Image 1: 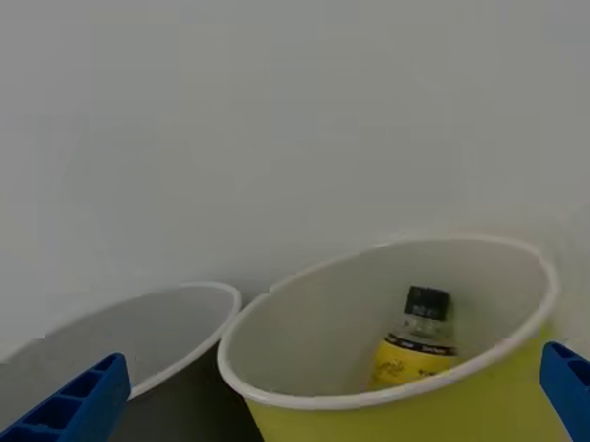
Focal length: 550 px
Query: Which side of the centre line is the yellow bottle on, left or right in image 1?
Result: right
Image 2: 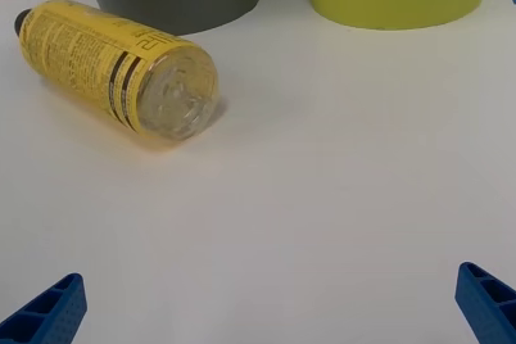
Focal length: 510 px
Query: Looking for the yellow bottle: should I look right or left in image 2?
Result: left
